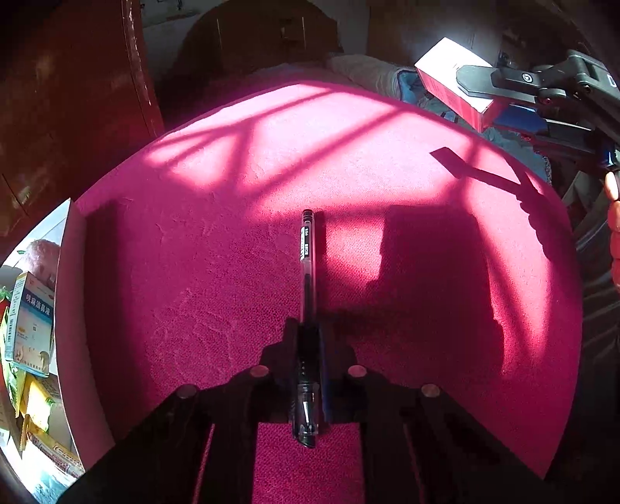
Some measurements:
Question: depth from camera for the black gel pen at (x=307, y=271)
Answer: about 14.5 centimetres

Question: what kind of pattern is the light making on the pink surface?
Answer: there are bright sunlit patches crossed by dark diagonal shadow bars.

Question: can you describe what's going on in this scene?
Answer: a black gripper is holding a dark pen over a bright pink surface, with sunlight and shadows falling across it. at the upper right another gripper or arm is holding a red and white box, and there are some colorful packages off to the left.

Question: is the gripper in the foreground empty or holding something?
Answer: it's holding a pen between its jaws.

